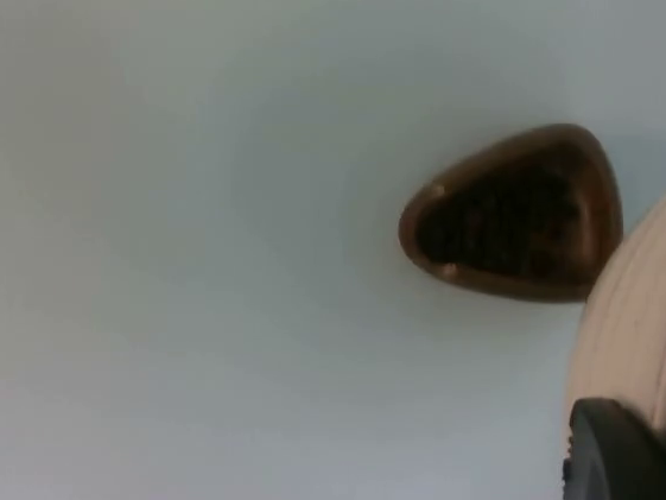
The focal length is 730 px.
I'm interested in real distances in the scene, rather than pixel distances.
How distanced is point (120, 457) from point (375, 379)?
10.4 cm

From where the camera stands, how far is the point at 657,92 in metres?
0.33

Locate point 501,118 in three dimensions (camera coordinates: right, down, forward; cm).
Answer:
(7.3, -5.7, 31.7)

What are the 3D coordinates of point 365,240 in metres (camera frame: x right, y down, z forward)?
(0.013, -0.004, 0.302)

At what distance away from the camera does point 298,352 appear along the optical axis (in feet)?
0.97

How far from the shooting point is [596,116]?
1.068ft

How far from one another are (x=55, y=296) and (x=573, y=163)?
0.21 meters

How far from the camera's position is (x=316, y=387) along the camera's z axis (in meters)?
0.30

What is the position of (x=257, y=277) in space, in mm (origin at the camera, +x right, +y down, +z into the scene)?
(-31, 11, 294)

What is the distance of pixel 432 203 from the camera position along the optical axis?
28.6cm

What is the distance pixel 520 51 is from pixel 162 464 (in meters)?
0.23

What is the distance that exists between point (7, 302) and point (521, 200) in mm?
203

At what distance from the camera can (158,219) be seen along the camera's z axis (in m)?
0.29

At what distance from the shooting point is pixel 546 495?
313 mm

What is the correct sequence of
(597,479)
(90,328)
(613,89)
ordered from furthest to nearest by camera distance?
1. (613,89)
2. (90,328)
3. (597,479)

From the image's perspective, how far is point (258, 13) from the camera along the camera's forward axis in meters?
0.30

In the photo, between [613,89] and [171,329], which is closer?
[171,329]

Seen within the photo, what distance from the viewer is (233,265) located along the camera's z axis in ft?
0.96

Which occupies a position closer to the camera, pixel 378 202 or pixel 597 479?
pixel 597 479

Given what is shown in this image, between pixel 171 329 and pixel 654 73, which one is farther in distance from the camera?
pixel 654 73

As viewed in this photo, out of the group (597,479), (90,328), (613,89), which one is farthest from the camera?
(613,89)

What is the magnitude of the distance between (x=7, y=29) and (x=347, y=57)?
0.432 ft
